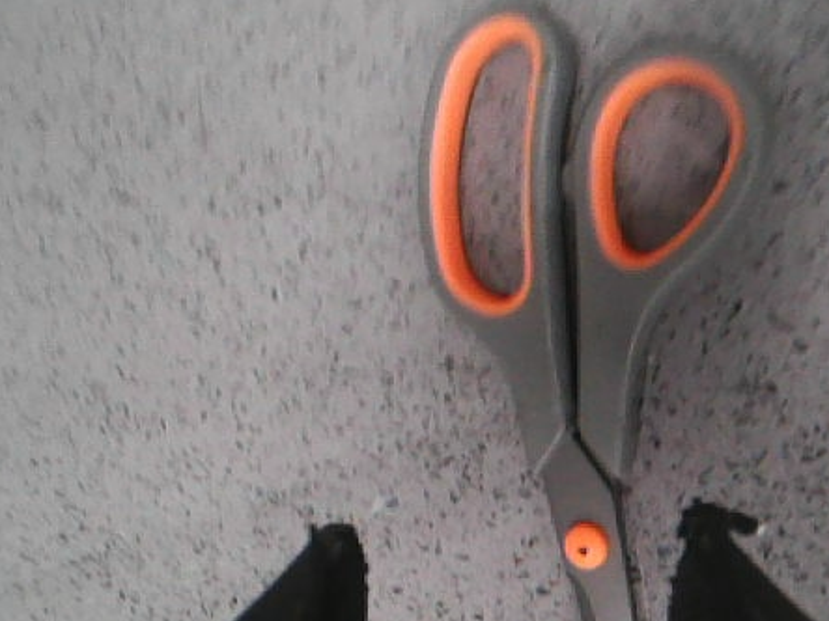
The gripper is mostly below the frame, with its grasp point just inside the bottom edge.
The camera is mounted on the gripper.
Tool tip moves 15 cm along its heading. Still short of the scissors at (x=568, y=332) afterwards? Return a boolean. False
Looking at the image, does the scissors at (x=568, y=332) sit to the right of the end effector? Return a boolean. True
